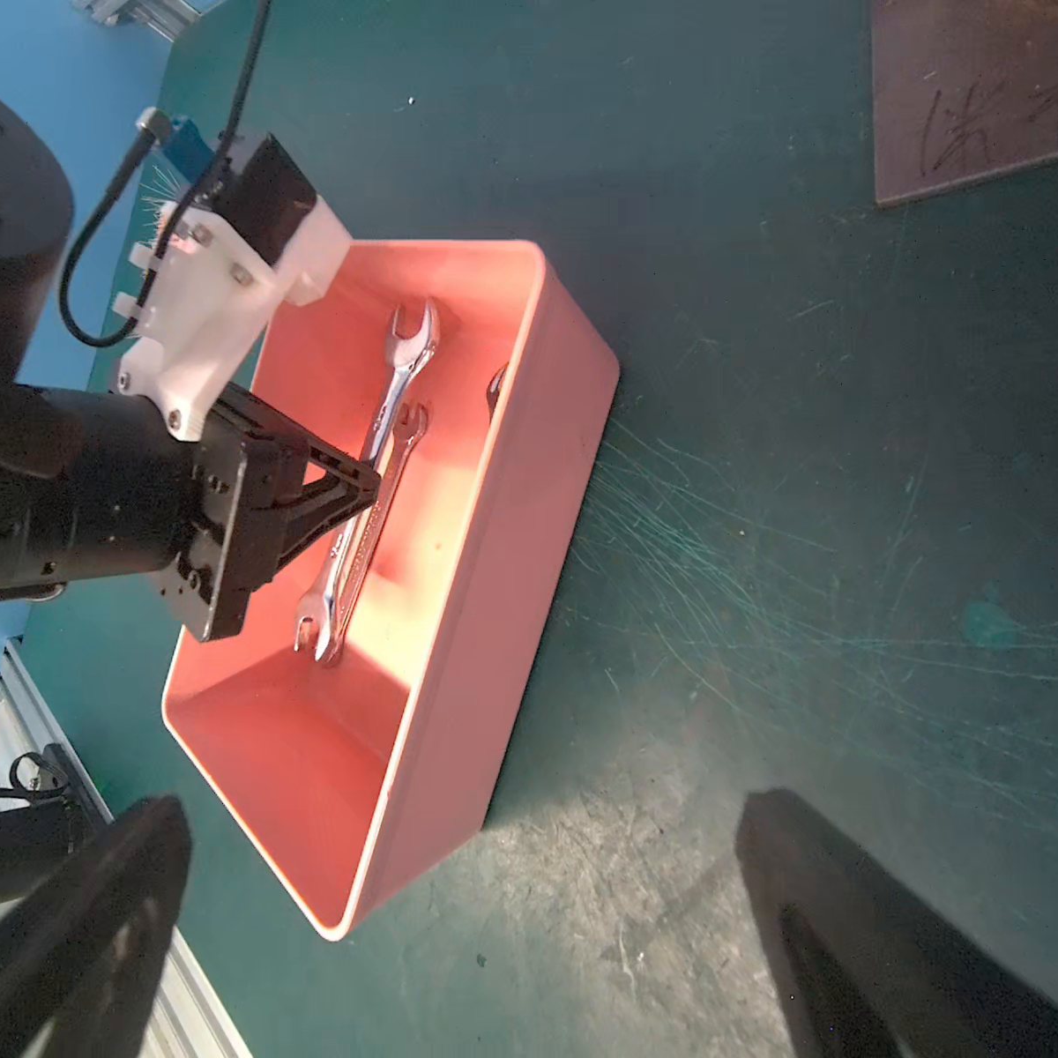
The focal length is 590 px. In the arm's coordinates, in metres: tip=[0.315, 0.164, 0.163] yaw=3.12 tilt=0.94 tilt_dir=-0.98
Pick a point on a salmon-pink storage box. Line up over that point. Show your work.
Salmon-pink storage box: at (352, 758)
Going straight down, the gripper lands at: (716, 759)
Gap right in the picture: about -0.175 m
Gap up in the picture: about -0.011 m
Picture right, in the arm's axes = (cos(yaw), sin(yaw)) = (cos(3.12), sin(3.12)) = (-1.000, 0.022)
Picture up, in the arm's axes = (-sin(yaw), cos(yaw)) = (-0.022, -1.000)
Move = gap right * picture right + gap up * picture up = -0.175 * (-1.000, 0.022) + (-0.011) * (-0.022, -1.000) = (0.175, 0.007) m
Goal = tip + move = (0.315, 0.164) + (0.175, 0.007) = (0.490, 0.171) m
Length of the move = sqrt(0.175^2 + 0.007^2) = 0.175 m
Lined up already (within 0.02 m)? 0.175 >= 0.02, so no
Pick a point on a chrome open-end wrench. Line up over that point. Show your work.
Chrome open-end wrench: at (405, 350)
Going straight down, the gripper lands at: (716, 759)
Gap right in the picture: about -0.126 m
Gap up in the picture: about 0.180 m
Picture right, in the arm's axes = (cos(yaw), sin(yaw)) = (cos(3.12), sin(3.12)) = (-1.000, 0.022)
Picture up, in the arm's axes = (-sin(yaw), cos(yaw)) = (-0.022, -1.000)
Move = gap right * picture right + gap up * picture up = -0.126 * (-1.000, 0.022) + 0.180 * (-0.022, -1.000) = (0.122, -0.183) m
Goal = tip + move = (0.315, 0.164) + (0.122, -0.183) = (0.437, -0.019) m
Length of the move = sqrt(0.122^2 + (-0.183)^2) = 0.220 m
Lined up already (within 0.02 m)? 0.220 >= 0.02, so no
